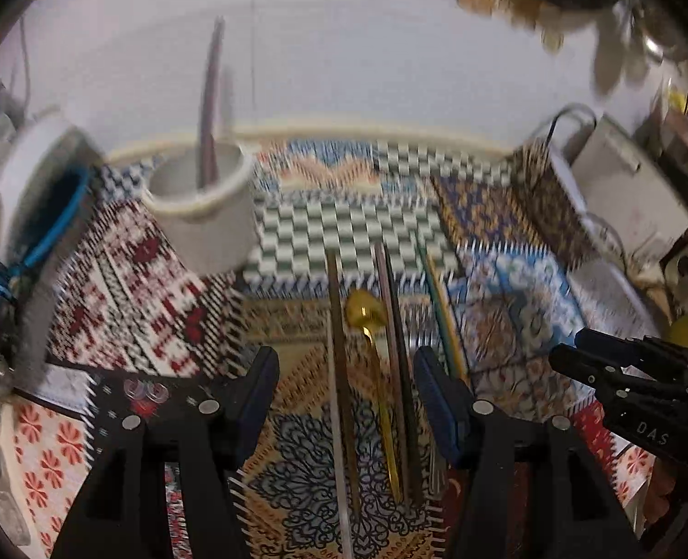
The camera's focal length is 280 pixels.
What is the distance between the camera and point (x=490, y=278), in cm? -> 27 cm.
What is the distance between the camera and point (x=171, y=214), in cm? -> 16 cm.
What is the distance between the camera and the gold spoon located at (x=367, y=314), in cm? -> 23 cm.
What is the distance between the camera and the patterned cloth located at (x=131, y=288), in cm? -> 21 cm.
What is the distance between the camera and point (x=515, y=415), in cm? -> 19 cm.
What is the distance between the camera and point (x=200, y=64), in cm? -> 22 cm.
